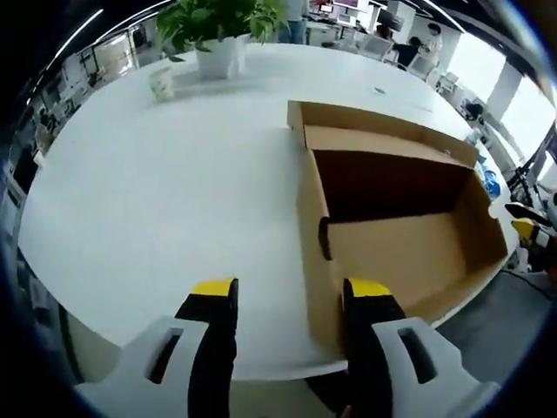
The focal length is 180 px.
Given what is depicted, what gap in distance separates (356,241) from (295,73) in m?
0.488

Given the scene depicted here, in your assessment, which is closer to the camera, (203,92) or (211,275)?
(211,275)

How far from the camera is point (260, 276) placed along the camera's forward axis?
175 mm

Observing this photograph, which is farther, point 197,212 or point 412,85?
point 412,85

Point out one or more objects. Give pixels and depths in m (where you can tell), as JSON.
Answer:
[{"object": "brown cardboard shoe box", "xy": [400, 253], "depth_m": 0.194}, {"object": "white table", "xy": [156, 200], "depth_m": 0.207}, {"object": "potted plant", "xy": [218, 26]}, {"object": "small cup", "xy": [160, 83], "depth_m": 0.299}]

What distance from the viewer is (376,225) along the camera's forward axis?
0.212 m

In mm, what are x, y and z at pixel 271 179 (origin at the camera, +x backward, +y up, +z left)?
(-237, 29, 18)

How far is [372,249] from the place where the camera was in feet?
0.642

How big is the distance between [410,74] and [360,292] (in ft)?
4.491

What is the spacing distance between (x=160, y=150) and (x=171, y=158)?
4.2 cm

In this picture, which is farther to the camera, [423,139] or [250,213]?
[423,139]

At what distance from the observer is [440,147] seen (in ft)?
0.824

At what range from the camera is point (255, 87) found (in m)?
0.376

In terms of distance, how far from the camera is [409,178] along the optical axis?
0.592 feet

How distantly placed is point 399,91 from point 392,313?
741mm

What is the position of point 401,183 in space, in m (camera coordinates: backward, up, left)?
(-0.187, 0.023, -0.136)

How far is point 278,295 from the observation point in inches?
6.56

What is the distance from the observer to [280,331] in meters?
0.149
